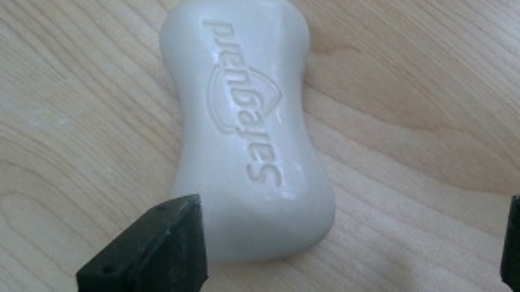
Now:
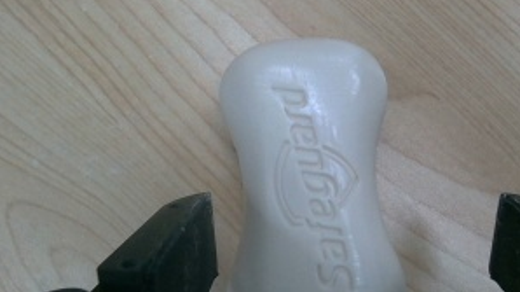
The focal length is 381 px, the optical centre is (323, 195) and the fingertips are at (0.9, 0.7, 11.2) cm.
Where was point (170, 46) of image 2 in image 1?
[116, 12]
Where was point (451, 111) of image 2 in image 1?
[372, 61]
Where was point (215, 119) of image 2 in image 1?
[159, 74]
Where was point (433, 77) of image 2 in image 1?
[355, 34]
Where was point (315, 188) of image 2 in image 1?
[243, 102]
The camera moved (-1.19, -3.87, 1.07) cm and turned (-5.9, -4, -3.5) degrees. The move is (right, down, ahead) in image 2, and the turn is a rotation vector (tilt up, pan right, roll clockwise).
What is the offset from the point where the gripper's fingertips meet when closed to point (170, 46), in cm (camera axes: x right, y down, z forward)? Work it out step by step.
In image 1: (116, 12)
Lens distortion: small
With the camera's turn undone = (116, 12) rotated by (5.9, 4, 3.5) degrees = (151, -44)
Disparity in y = -44 - 46 = -90 px
Pixels from centre = -44 - 195 = -239 px
Depth = (focal length * move down - pixels from centre * move ahead) / disparity = (381 * (-3.87) - (-239) * 1.07) / (-90) = (-1474.47 - (-255.73)) / (-90) = -1218.74 / (-90) = 13.5 cm
Right of the camera = (x - centre x) * depth / focal length = (170 - 323) * 13.5 / 381 = -5.4 cm
Down from the camera = (y - centre y) * depth / focal length = (46 - 195) * 13.5 / 381 = -5.3 cm
From the fingertips = (right, down, depth) - fingertips = (-5.4, -5.3, 13.5) - (0.9, 0.7, 11.2) = (-6.3, -6.0, 2.3) cm
Between the fingers? no
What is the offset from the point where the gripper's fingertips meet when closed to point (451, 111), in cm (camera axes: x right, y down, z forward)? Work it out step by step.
In image 1: (372, 61)
Lens distortion: small
With the camera's turn undone = (372, 61) rotated by (5.9, 4, 3.5) degrees = (412, 17)
Disparity in y = 17 - 111 = -94 px
Pixels from centre = 17 - 195 = -178 px
Depth = (focal length * move down - pixels from centre * move ahead) / disparity = (381 * (-3.87) - (-178) * 1.07) / (-94) = (-1474.47 - (-190.46)) / (-94) = -1284.01 / (-94) = 13.7 cm
Right of the camera = (x - centre x) * depth / focal length = (451 - 323) * 13.7 / 381 = 4.6 cm
Down from the camera = (y - centre y) * depth / focal length = (111 - 195) * 13.7 / 381 = -3.0 cm
From the fingertips = (right, down, depth) - fingertips = (4.6, -3.0, 13.7) - (0.9, 0.7, 11.2) = (3.7, -3.7, 2.5) cm
Between the fingers? no
